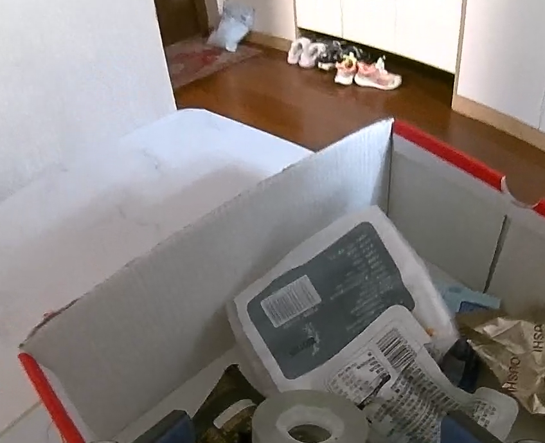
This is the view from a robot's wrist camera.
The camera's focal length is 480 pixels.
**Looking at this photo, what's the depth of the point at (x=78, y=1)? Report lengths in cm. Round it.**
122 cm.

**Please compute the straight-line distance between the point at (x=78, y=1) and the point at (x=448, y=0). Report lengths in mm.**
1501 mm.

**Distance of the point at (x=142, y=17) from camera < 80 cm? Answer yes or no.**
No.

